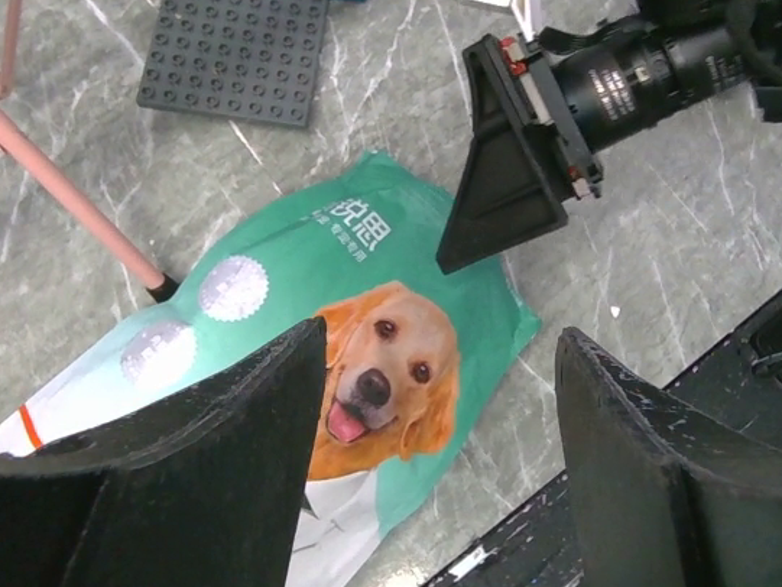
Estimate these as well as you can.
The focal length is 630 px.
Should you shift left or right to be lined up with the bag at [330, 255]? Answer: Left.
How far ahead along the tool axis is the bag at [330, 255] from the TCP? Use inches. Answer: 6.5 inches.
